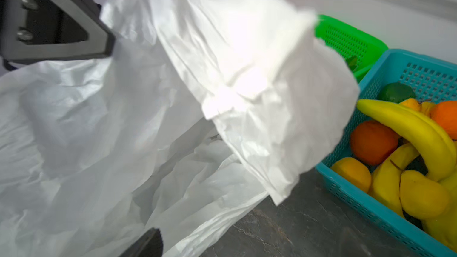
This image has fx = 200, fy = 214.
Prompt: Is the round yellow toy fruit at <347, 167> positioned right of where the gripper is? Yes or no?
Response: yes

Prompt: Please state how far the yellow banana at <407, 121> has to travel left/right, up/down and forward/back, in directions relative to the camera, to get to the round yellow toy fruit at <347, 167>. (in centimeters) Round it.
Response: left by 7, down by 7, forward by 4

